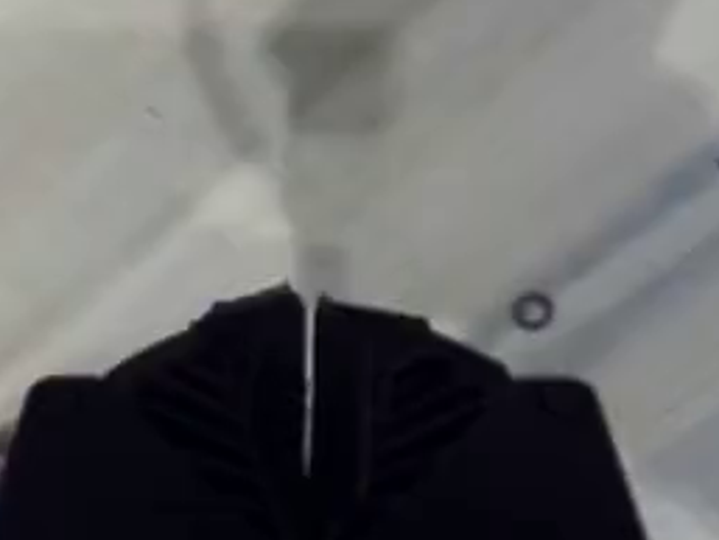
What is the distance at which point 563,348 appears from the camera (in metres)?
0.31

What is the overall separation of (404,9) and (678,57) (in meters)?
0.08

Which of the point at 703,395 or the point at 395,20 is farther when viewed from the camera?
the point at 703,395

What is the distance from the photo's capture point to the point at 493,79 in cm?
28.8

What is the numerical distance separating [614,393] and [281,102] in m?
0.13

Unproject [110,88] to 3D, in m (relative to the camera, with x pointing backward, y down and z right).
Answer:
(-0.295, -0.053, -0.073)

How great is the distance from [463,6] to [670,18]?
0.06 metres

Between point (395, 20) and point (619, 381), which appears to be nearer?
point (395, 20)

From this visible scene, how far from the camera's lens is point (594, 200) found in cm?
29.6

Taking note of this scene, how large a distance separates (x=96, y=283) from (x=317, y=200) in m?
0.07

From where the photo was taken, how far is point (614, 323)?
30.5 cm

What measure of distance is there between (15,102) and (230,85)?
0.07 metres

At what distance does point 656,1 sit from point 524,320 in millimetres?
97

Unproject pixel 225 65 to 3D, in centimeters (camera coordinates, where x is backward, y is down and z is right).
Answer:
(-29.1, -5.9, -3.9)

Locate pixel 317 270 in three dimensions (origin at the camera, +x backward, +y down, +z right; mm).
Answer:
(-306, 0, -13)

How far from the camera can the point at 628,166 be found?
29.3 centimetres

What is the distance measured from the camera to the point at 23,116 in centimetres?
29.8

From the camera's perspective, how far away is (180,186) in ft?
0.99

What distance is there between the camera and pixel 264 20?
0.29 m

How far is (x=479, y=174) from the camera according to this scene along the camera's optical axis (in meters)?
0.30
